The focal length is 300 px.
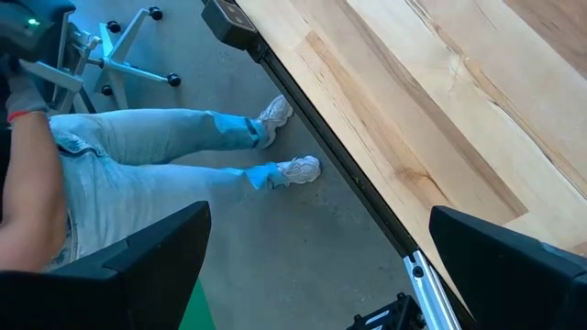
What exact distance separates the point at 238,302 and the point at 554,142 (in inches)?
61.64

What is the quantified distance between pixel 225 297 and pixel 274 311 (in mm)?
312

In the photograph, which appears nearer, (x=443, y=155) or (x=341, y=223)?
(x=443, y=155)

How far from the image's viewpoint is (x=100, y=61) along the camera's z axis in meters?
1.655

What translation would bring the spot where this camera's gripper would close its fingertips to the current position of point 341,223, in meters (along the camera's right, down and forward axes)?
(0.162, 0.215, 1.104)

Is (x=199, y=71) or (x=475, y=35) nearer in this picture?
(x=475, y=35)

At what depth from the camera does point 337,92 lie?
323 millimetres

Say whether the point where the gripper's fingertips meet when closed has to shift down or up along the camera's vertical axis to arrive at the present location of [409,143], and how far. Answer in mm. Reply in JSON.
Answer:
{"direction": "up", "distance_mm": 40}

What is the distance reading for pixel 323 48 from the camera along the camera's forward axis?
1.069 feet

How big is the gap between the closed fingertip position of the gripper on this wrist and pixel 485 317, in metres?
0.055

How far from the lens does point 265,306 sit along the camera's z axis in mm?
1442

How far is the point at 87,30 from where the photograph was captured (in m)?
1.988

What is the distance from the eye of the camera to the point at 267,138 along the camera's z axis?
1.318 m

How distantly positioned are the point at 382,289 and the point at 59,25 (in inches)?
67.65

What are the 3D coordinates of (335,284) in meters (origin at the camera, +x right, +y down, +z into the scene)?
(0.152, 0.498, 1.248)

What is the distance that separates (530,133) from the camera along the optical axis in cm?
24.5

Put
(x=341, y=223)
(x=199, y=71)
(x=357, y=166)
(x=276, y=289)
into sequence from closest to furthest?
(x=357, y=166) < (x=341, y=223) < (x=276, y=289) < (x=199, y=71)

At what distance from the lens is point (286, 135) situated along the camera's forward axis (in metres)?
1.311

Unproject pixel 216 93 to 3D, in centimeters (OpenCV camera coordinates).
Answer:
(-41.4, -36.7, 150.4)

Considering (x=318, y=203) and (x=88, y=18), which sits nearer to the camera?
(x=318, y=203)

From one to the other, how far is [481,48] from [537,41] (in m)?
0.038

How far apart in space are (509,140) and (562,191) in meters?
0.055

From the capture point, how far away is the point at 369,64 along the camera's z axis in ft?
0.996

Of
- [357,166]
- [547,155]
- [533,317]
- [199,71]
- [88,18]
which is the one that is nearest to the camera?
[533,317]

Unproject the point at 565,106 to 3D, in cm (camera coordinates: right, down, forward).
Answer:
(21.0, -4.7, 23.3)

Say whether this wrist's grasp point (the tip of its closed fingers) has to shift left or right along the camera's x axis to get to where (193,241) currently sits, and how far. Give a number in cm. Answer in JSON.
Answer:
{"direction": "left", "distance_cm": 4.3}

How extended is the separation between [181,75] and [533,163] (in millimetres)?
1681
